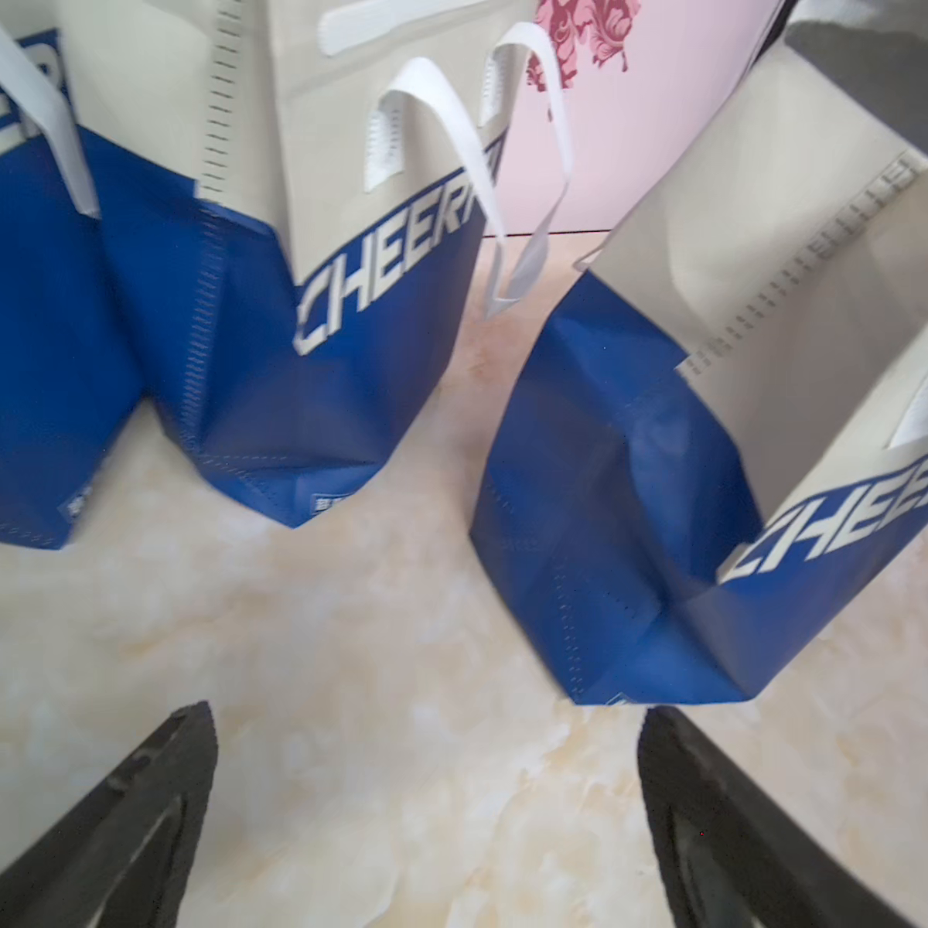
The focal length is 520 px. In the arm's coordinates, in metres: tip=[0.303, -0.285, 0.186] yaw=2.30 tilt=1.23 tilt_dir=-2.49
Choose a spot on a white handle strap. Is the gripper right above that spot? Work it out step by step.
White handle strap: at (20, 75)
Going straight down, the gripper lands at: (340, 867)
Offset right in the image ≈ -0.153 m
Offset up in the image ≈ 0.194 m
Image right, in the arm's axes = (cos(yaw), sin(yaw)) = (cos(2.30), sin(2.30)) = (-0.666, 0.746)
Image up, in the arm's axes = (-sin(yaw), cos(yaw)) = (-0.746, -0.666)
Move = offset right * image right + offset up * image up = -0.153 * (-0.666, 0.746) + 0.194 * (-0.746, -0.666) = (-0.043, -0.243) m
Goal = tip + move = (0.303, -0.285) + (-0.043, -0.243) = (0.260, -0.528) m
Distance to move = sqrt((-0.043)^2 + (-0.243)^2) = 0.247 m
Lined up (within 0.02 m)? 0.247 >= 0.02, so no
